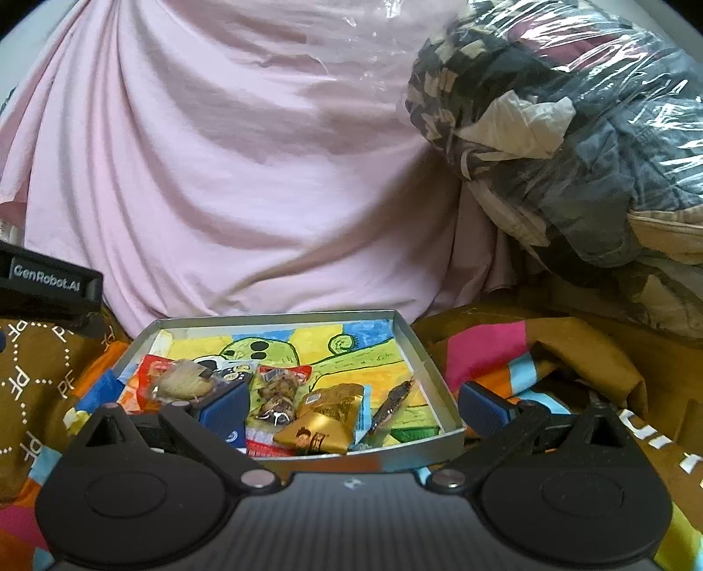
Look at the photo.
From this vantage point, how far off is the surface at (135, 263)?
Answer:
0.397 metres
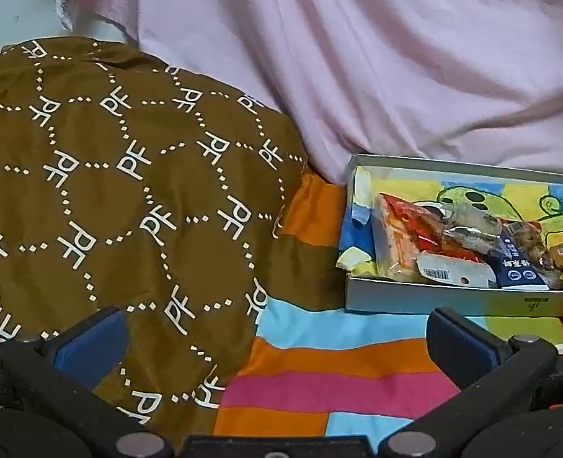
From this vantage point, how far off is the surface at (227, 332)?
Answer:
0.351 metres
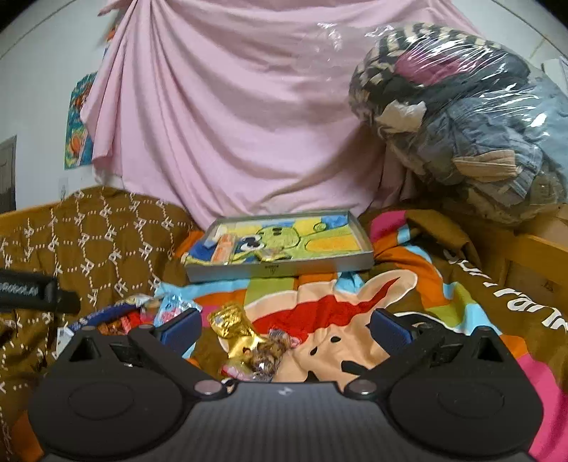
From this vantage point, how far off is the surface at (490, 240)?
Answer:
0.394 metres
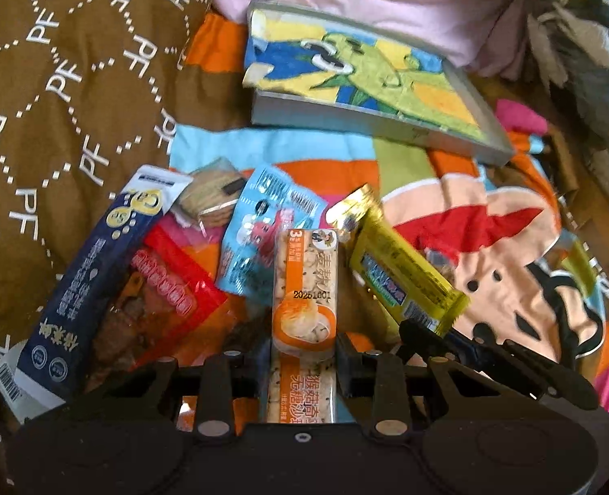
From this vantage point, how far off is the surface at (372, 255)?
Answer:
0.224 metres
